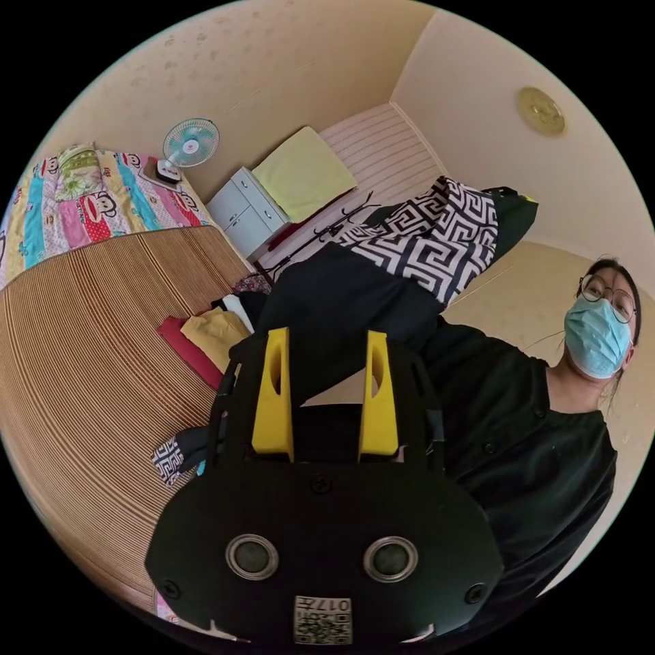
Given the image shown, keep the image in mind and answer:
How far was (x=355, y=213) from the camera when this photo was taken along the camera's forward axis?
2.177 metres

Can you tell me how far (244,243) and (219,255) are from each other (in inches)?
47.49

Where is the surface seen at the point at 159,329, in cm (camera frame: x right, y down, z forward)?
(-58.8, -1.9, 49.5)

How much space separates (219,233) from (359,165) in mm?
2130

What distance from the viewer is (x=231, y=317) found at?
0.737m

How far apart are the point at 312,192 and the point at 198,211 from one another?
55.42 inches

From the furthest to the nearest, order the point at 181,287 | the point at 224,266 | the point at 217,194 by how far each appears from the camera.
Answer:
the point at 217,194 → the point at 224,266 → the point at 181,287

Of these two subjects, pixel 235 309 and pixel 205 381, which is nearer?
pixel 205 381

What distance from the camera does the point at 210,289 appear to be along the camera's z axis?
83.0 centimetres

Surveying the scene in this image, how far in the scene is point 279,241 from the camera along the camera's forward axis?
7.253 ft

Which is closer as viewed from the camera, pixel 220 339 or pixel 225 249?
pixel 220 339

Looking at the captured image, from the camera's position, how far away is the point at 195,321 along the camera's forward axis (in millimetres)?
602

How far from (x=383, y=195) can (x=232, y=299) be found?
247.3 centimetres

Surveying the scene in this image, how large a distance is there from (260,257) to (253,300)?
190.7cm

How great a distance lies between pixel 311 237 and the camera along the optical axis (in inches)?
90.41

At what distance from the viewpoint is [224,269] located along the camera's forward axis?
3.262 feet

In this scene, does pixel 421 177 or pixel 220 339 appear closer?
pixel 220 339

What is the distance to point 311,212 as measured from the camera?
79.35 inches

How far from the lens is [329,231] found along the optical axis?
7.314 ft

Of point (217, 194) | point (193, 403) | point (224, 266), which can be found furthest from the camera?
point (217, 194)

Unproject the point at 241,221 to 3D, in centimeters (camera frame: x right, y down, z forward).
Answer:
(-106.6, -133.3, 187.8)

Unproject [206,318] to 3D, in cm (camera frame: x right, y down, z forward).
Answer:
(-49.1, -6.5, 65.2)

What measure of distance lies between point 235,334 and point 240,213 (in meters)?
1.943
